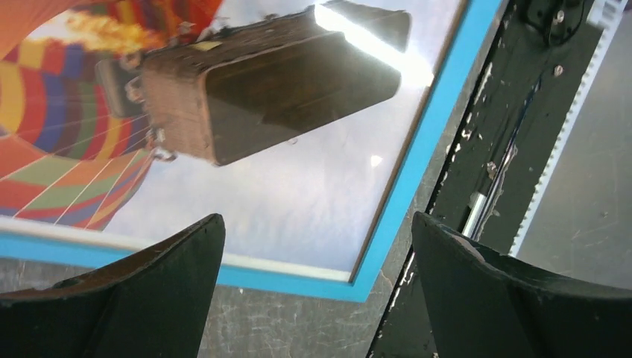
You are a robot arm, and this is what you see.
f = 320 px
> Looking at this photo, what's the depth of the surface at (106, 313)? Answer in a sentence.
The z-distance from the camera to the surface at (106, 313) is 6.7cm.
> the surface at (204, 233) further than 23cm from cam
nope
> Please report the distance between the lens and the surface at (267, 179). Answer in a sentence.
The camera sees the surface at (267, 179) at a depth of 28.4cm.
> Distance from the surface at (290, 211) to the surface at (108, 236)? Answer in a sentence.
The direct distance between the surface at (108, 236) and the surface at (290, 211) works out to 16.7cm.
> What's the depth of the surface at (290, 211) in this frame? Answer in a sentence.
The z-distance from the camera to the surface at (290, 211) is 30.3cm.
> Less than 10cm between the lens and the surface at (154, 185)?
nope
